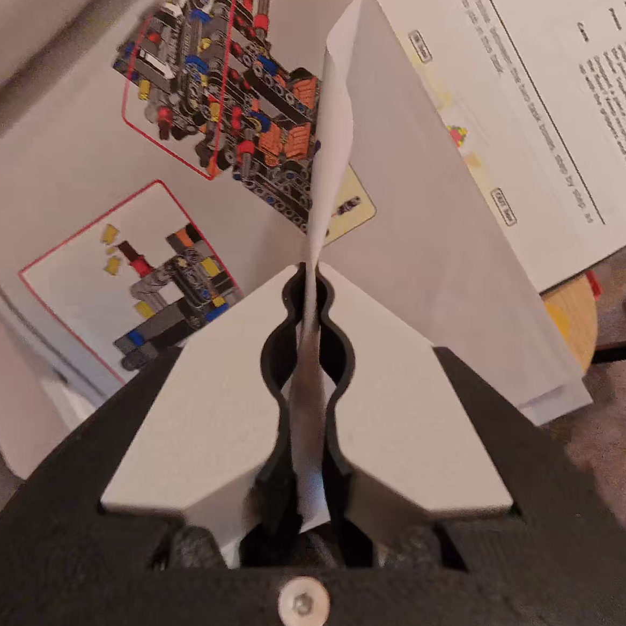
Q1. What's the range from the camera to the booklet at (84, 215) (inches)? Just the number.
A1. 7.2

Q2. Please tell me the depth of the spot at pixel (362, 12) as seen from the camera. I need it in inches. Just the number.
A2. 6.4

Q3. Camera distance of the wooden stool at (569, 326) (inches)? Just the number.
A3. 7.3

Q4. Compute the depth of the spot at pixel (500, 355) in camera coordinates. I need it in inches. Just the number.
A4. 7.0

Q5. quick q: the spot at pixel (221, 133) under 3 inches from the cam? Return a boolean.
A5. False

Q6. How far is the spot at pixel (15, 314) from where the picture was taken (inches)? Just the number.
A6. 7.6

